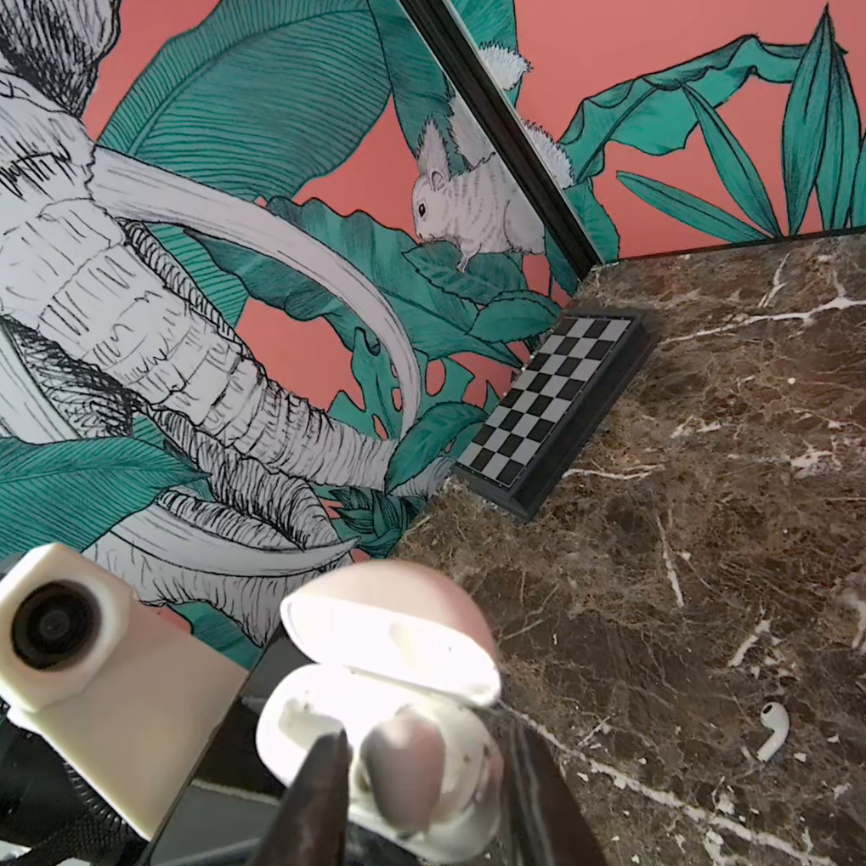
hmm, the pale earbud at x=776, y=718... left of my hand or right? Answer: right
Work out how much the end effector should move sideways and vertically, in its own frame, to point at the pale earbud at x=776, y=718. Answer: 21.7 centimetres right, 21.0 centimetres down
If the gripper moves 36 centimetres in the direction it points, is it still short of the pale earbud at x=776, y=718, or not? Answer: no
